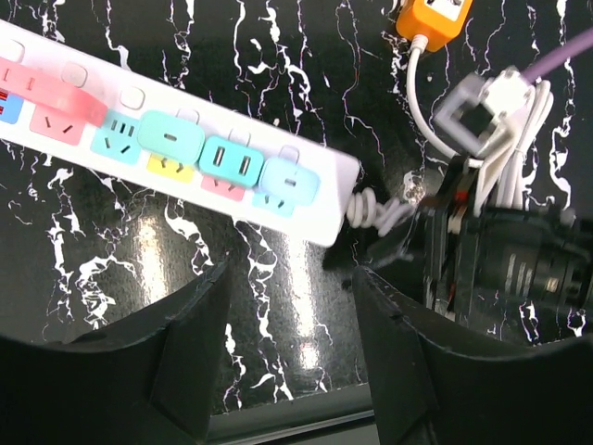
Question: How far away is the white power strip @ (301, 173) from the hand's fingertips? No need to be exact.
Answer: 12 centimetres.

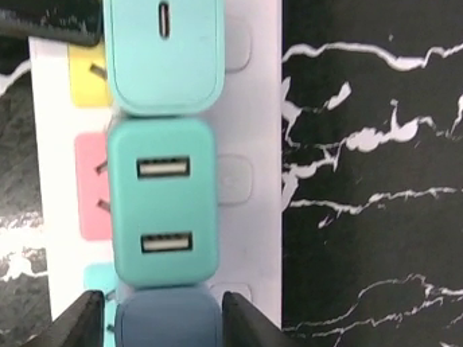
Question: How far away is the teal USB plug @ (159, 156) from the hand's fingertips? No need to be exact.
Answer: 4 centimetres.

